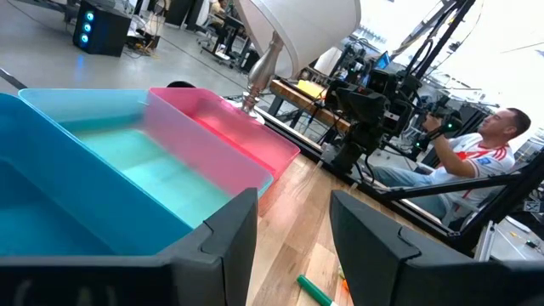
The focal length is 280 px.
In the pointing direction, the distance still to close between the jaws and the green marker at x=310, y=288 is 15.5 centimetres.
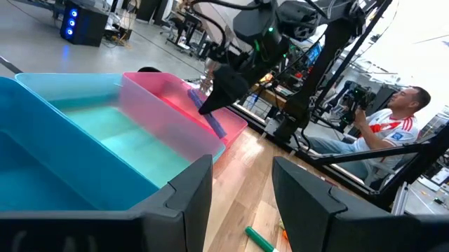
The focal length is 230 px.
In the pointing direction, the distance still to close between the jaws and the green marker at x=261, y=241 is 15.0 centimetres.
